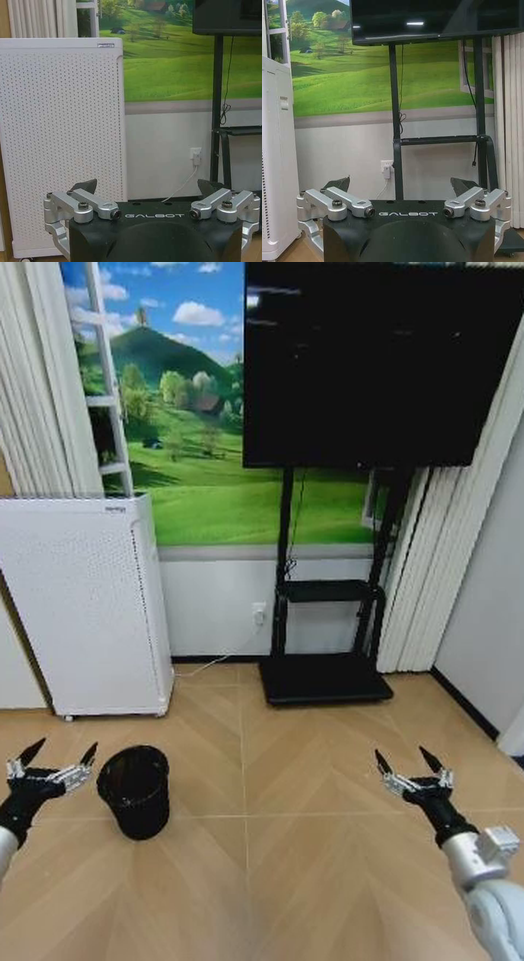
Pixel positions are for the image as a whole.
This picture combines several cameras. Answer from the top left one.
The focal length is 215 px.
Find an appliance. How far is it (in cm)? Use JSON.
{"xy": [57, 142], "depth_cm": 95.7}
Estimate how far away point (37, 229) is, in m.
1.019
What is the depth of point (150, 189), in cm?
159.4
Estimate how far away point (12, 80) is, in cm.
89.7
